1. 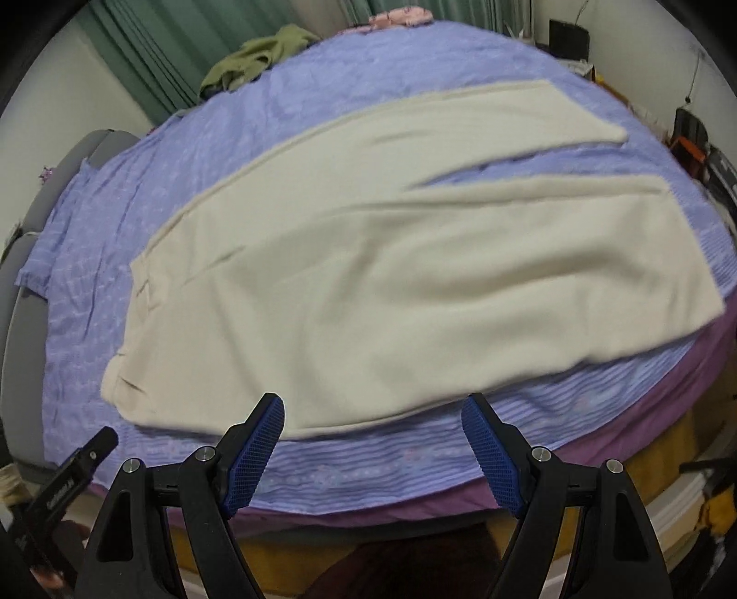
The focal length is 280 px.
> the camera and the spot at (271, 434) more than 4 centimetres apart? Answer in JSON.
{"result": true}
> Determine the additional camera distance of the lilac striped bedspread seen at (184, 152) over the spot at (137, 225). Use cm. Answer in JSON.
{"result_cm": 7.7}
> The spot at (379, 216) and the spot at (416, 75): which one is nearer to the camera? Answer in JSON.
{"result": "spot at (379, 216)"}
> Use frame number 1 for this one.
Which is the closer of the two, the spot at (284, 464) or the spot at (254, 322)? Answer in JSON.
{"result": "spot at (284, 464)"}
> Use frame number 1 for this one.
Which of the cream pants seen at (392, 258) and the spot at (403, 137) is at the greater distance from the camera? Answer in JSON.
{"result": "spot at (403, 137)"}
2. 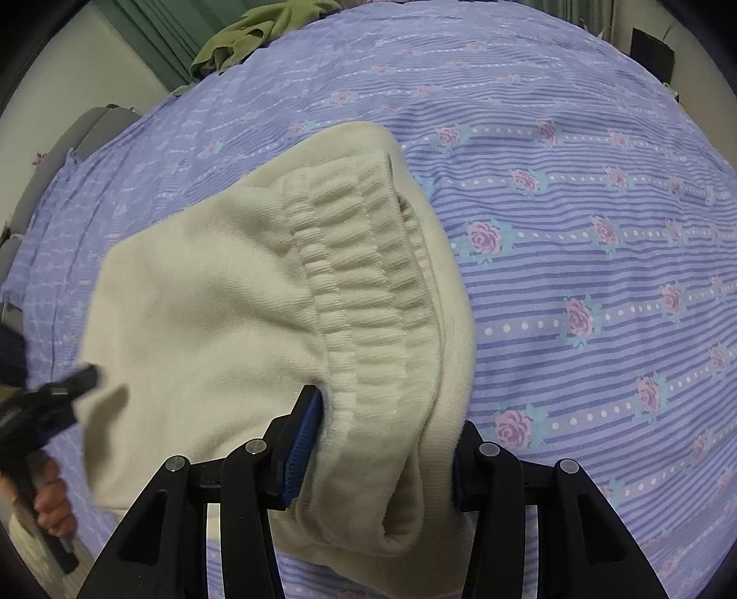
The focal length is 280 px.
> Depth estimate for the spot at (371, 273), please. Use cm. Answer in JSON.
{"result_cm": 11.2}
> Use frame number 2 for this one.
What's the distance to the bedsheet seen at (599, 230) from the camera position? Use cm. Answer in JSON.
{"result_cm": 12.3}
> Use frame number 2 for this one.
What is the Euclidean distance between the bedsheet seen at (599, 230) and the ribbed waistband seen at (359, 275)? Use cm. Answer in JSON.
{"result_cm": 14.3}
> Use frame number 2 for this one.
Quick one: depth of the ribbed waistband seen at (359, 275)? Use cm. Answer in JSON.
{"result_cm": 11.3}
